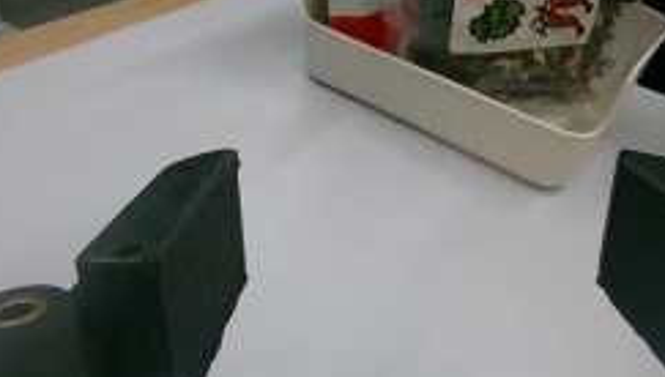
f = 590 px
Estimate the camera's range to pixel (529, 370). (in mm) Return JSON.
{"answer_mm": 268}
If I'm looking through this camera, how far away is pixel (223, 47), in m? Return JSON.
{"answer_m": 0.478}
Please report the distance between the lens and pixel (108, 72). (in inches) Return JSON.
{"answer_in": 16.8}
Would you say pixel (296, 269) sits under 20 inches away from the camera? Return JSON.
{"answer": true}
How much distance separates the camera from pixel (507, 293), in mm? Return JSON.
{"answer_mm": 305}
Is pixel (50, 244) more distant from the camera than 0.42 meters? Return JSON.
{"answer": false}
